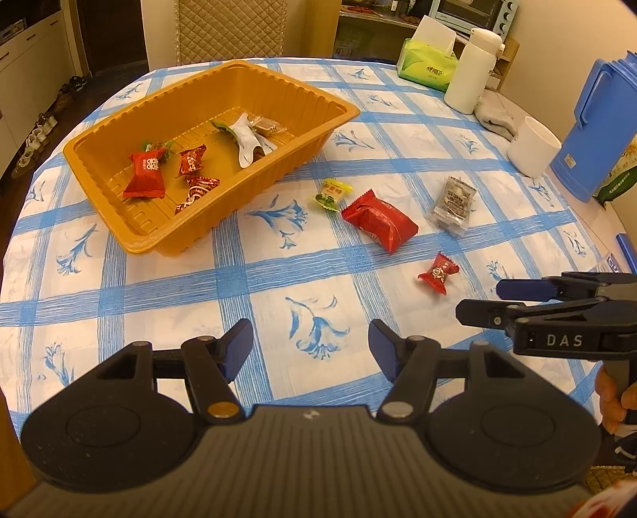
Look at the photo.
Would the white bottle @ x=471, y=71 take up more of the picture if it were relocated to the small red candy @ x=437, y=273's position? yes
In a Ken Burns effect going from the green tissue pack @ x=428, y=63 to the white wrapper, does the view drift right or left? left
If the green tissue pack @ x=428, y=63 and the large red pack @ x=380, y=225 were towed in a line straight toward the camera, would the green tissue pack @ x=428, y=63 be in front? no
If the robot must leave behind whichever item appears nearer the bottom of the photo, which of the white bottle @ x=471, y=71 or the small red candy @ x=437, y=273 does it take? the white bottle
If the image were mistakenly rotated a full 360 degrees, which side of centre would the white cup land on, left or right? right
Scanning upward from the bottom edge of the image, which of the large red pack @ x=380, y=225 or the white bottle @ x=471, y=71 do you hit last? the white bottle
